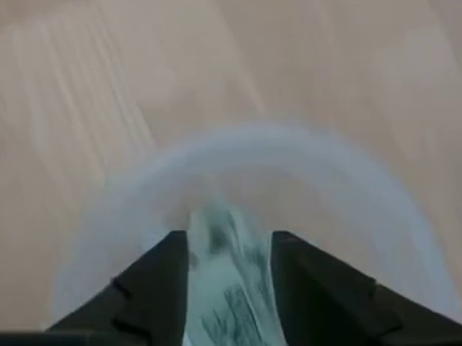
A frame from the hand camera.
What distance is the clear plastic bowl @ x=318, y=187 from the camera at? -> 17.1 cm
